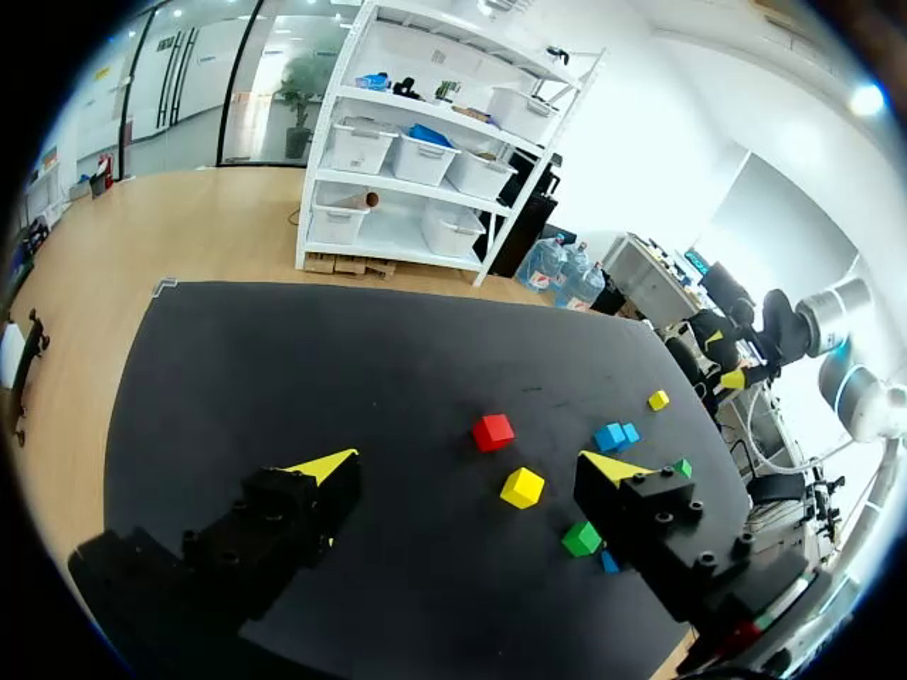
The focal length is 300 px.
**Question:** Width of the red cube near <492, 432> please. Answer in cm. No need to be exact. Leave out the unit.
**Answer:** 4

**Question:** What is the distance between the camera and the yellow cube near <525, 485>? Answer in cm. No need to be exact. Leave out the unit.
**Answer:** 27

